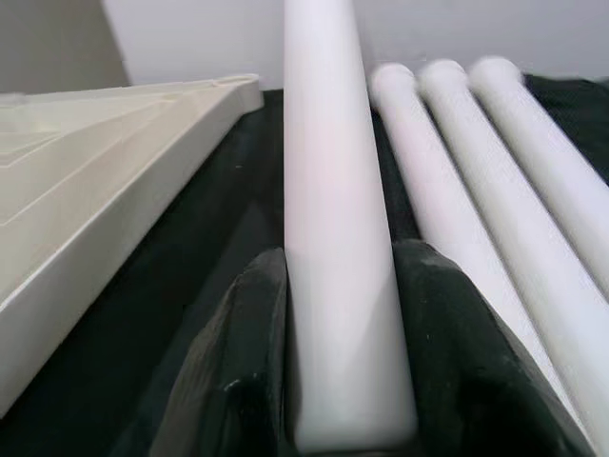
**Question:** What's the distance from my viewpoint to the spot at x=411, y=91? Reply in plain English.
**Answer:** 31.3 centimeters from the camera.

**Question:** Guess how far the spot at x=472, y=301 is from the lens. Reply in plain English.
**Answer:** I'd estimate 6.5 centimeters.

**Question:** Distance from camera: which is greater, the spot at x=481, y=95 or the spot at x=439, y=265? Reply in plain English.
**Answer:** The spot at x=481, y=95 is the farther one.

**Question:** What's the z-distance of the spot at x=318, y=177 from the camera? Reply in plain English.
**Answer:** 10.0 centimeters, roughly.

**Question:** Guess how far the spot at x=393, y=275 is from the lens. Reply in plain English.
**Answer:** I'd say 8.6 centimeters.

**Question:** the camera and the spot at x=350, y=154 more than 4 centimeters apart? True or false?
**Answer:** True.

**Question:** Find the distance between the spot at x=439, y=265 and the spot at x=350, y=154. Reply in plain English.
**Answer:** That's roughly 4.2 centimeters.

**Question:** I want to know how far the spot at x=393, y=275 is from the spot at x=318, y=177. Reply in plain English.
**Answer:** It's about 3.2 centimeters.

